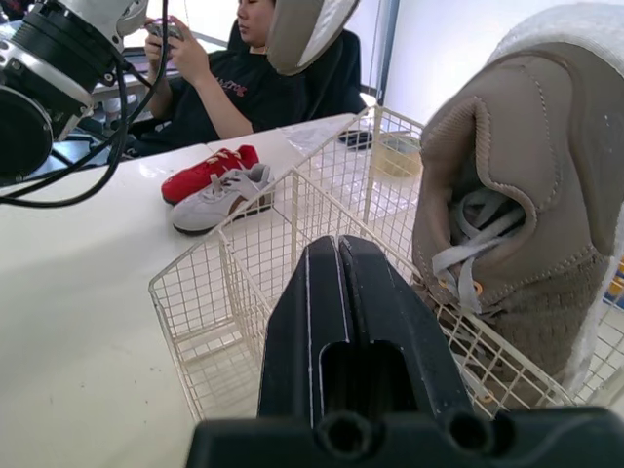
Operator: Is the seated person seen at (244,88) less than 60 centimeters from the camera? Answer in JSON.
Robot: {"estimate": false}
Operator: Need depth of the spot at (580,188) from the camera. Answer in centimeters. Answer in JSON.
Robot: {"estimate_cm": 12.9}
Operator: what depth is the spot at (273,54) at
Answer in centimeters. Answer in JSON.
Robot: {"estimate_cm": 20.4}
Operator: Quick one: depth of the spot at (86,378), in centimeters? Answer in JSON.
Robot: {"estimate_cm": 35.2}
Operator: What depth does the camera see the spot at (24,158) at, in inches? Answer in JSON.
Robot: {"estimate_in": 10.6}
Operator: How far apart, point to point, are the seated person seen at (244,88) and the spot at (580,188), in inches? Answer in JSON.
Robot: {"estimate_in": 38.7}
